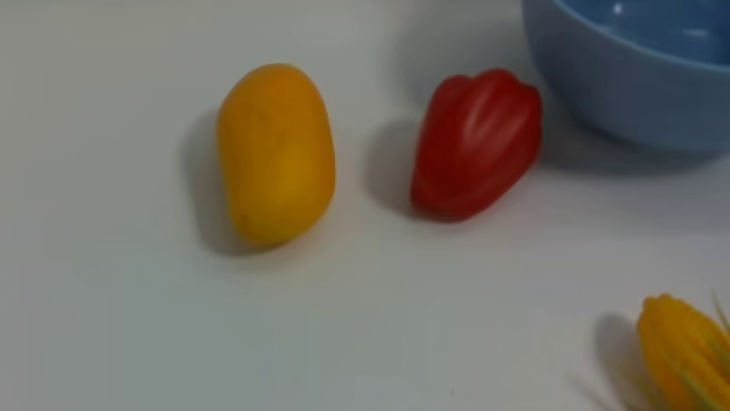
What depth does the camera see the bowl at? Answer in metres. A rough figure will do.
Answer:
about 0.50 m
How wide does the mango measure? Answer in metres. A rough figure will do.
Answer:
about 0.05 m
